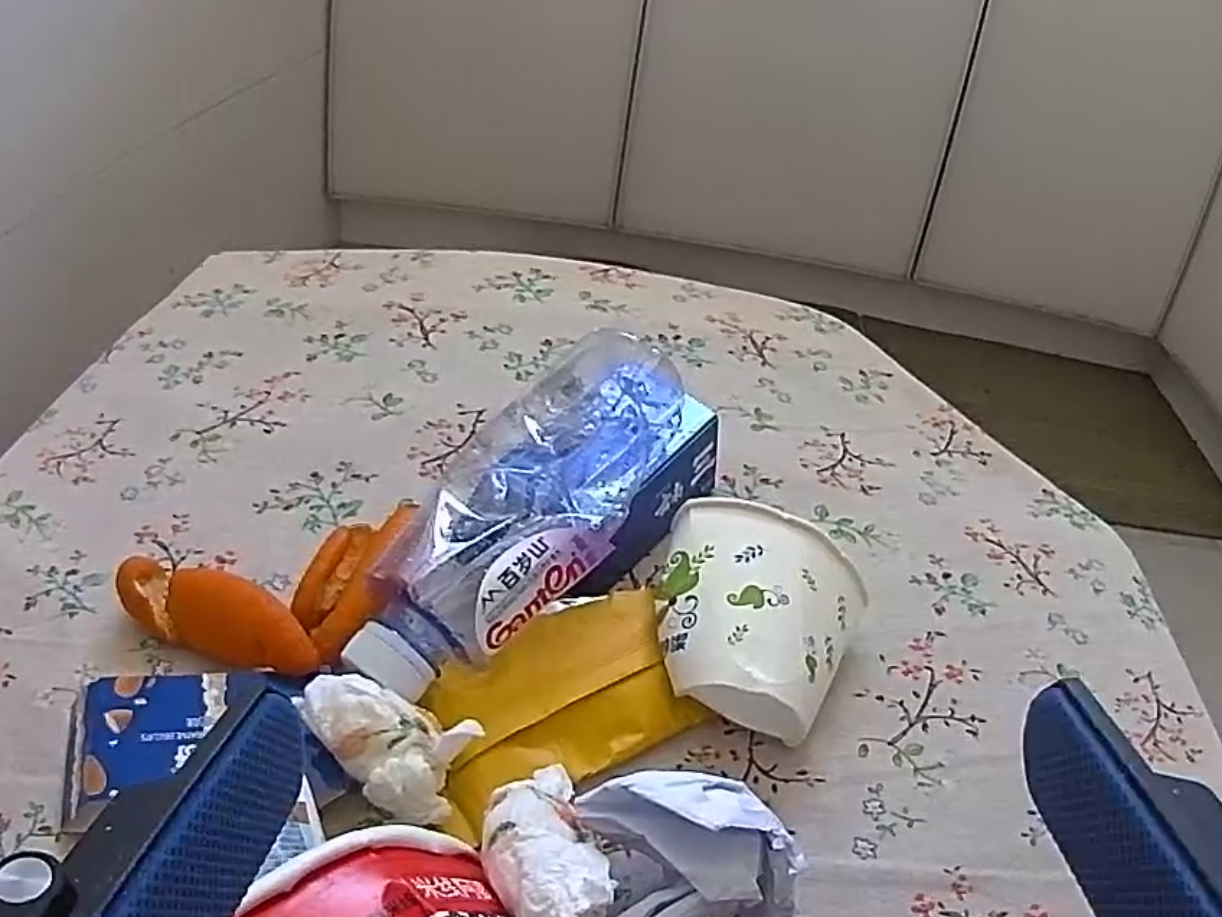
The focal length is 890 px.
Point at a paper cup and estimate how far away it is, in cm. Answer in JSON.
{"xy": [760, 601], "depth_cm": 31.8}
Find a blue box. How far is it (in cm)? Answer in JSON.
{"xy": [688, 472], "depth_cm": 40.6}
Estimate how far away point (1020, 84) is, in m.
0.979
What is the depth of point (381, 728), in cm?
26.2
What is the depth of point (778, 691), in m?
0.296
